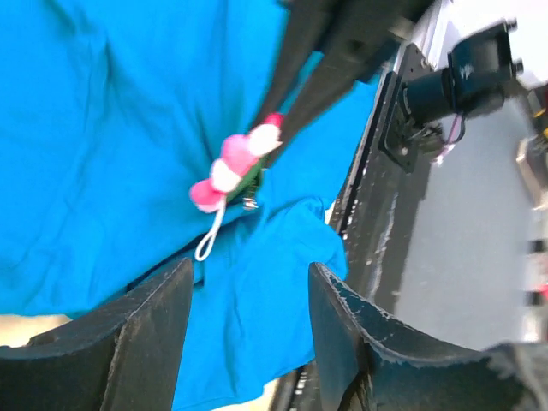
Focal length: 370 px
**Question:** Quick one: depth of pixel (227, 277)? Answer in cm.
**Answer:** 30.9 cm

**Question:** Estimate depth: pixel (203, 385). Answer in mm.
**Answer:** 285 mm

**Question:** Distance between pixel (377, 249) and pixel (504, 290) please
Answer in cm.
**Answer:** 36.8 cm

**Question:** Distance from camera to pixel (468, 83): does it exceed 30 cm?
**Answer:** Yes

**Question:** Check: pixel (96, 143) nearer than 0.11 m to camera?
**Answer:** No

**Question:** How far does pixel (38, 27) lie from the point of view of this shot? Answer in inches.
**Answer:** 9.6 in

